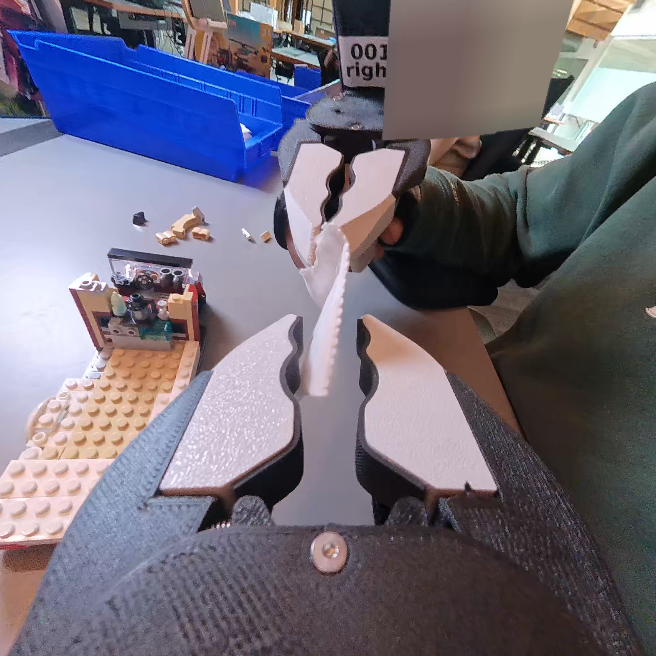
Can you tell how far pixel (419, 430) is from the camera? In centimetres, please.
About 7.4cm

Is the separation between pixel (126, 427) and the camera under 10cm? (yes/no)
No

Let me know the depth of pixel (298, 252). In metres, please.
About 0.156m

